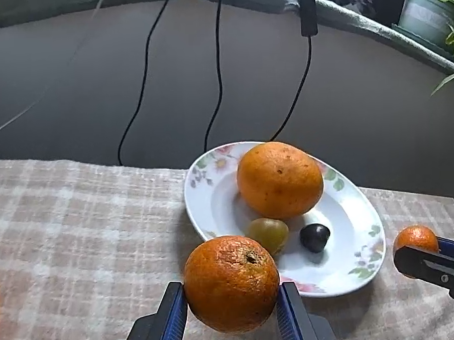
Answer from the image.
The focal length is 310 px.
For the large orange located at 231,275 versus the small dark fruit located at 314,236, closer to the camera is the large orange.
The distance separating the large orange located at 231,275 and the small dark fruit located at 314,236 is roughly six inches.
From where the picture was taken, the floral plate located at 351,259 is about nine inches away.
